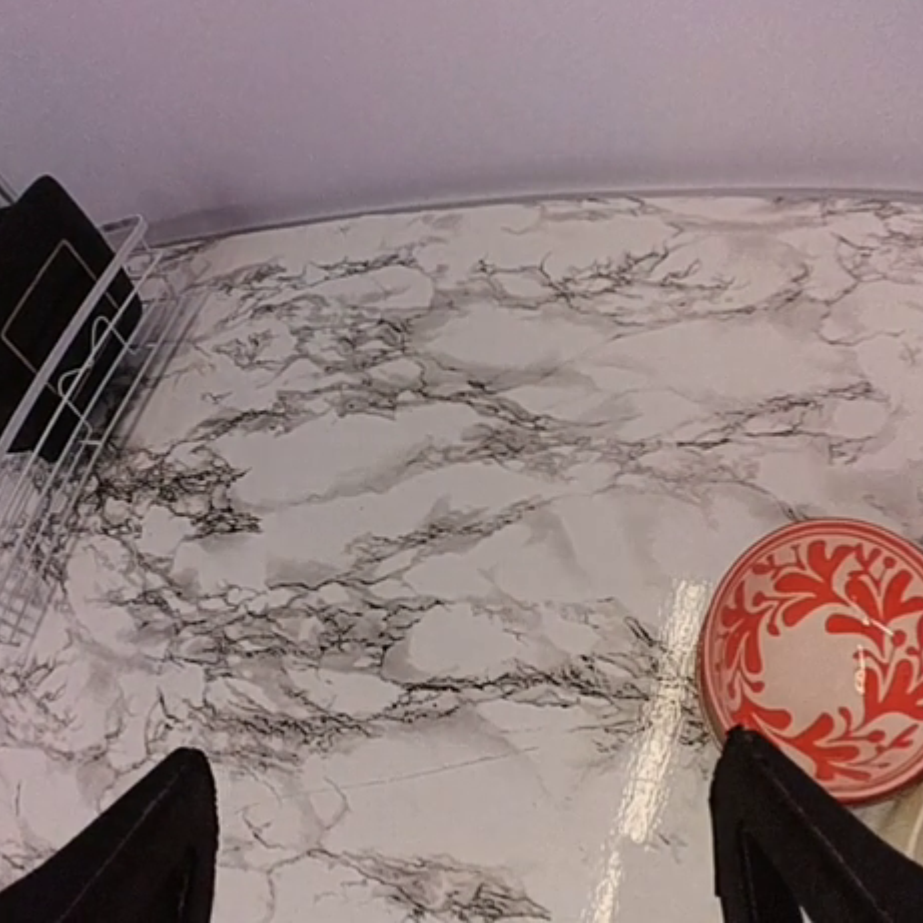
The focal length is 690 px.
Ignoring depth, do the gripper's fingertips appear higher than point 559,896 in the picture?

yes

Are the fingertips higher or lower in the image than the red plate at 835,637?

lower

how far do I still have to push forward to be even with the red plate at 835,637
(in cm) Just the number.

13.8

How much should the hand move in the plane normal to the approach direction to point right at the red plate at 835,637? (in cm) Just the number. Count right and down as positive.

[17.1, 10.9]

